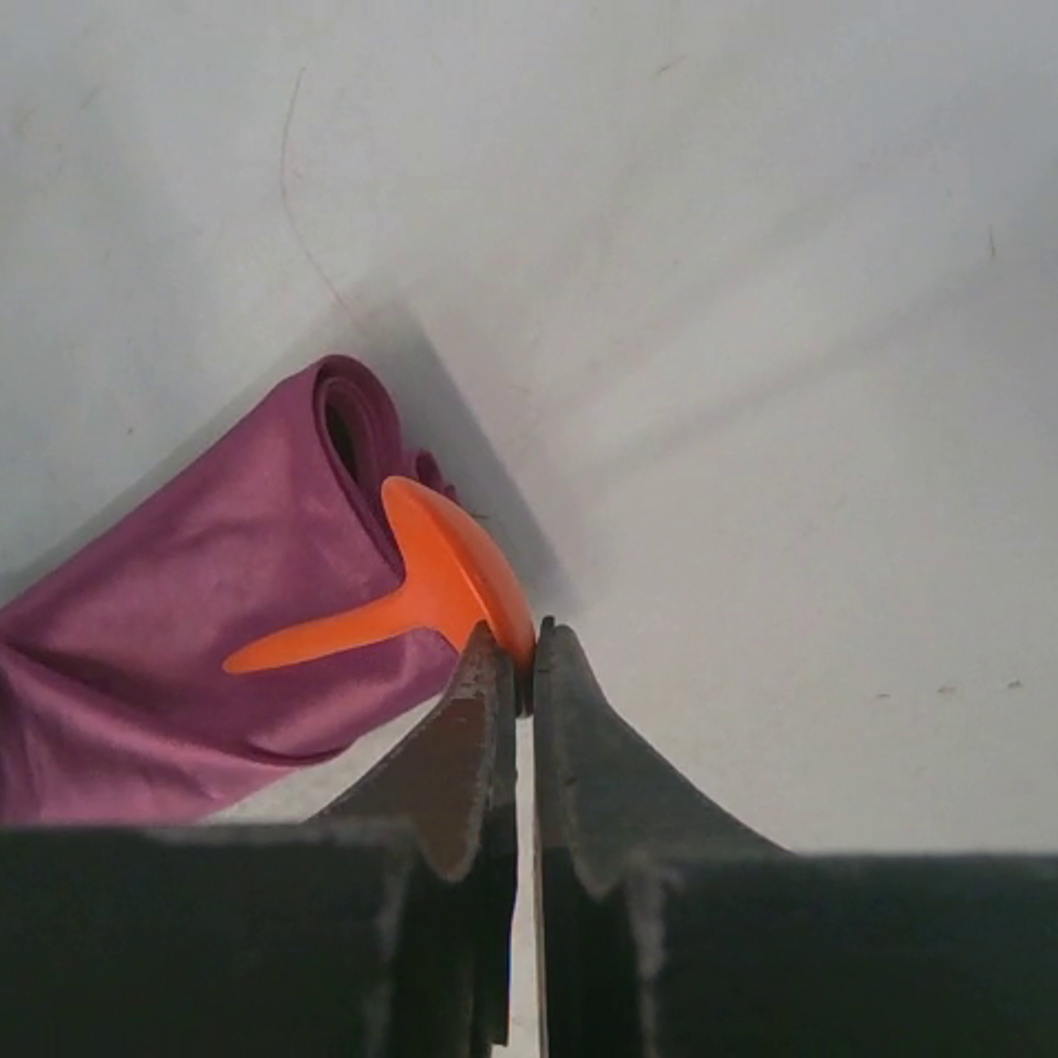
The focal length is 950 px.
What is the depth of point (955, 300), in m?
0.222
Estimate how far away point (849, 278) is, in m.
0.229
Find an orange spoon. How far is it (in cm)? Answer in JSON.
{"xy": [461, 589], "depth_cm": 14.4}
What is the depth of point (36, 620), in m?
0.306
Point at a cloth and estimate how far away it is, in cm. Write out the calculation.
Pixel: (71, 717)
Endpoints: (89, 544), (273, 782)
Size in the image = √((273 − 89)² + (782 − 544)²) = 301 px
Real size ≈ 9.6 cm
Depth = focal length × real size / size in the image = 950 × 9.6 / 301 = 30.3 cm
